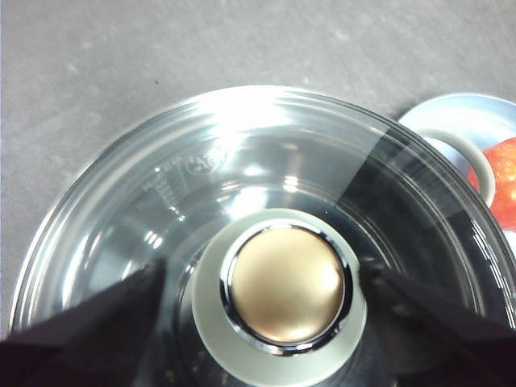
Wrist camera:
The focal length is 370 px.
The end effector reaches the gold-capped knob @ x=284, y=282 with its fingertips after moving 0.7cm to the right, 0.4cm down and 0.4cm back.
